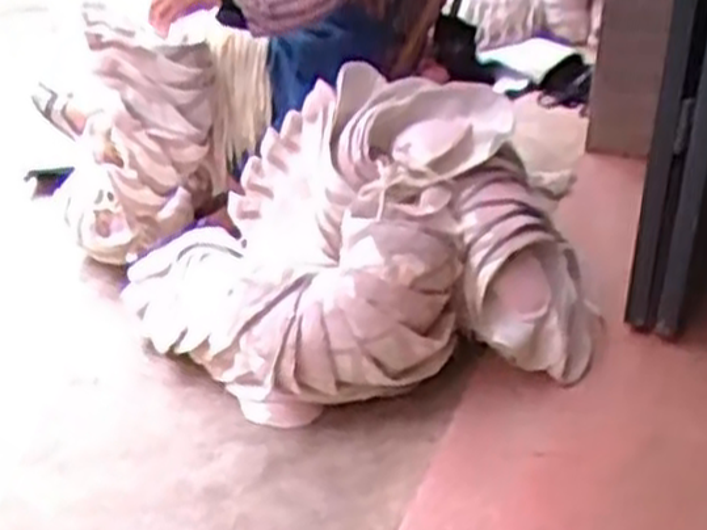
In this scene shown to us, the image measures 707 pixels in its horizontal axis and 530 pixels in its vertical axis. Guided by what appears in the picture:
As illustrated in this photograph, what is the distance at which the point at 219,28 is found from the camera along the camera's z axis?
173.7 centimetres

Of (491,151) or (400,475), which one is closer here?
(400,475)

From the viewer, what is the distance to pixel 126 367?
161.4 centimetres

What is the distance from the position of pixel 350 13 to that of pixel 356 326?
0.637m

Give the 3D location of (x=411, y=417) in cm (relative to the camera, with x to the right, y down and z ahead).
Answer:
(8.4, 22.2, 145.1)

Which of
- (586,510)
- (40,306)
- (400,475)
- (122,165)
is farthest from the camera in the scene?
(40,306)

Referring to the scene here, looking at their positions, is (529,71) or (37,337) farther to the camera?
(529,71)

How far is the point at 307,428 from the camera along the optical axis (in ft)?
4.723

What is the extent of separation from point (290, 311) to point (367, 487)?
26.0cm

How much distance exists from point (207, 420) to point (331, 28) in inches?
28.17

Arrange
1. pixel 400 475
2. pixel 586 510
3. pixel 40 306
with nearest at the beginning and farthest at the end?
1. pixel 586 510
2. pixel 400 475
3. pixel 40 306

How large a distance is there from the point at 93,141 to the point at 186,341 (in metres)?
0.411

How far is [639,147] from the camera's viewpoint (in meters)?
2.421

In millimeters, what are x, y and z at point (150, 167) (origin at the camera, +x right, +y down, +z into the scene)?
(-345, -166, 1682)

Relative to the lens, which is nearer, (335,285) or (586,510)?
(586,510)

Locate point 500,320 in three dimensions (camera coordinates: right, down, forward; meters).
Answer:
(0.214, 0.081, 1.463)

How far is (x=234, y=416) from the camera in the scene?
1.479 meters

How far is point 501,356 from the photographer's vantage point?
149.1 centimetres

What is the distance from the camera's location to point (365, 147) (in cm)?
146.7

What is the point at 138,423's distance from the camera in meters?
1.462

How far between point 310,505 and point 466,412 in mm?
263

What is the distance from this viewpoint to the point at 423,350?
4.613 feet

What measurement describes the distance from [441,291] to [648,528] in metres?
0.410
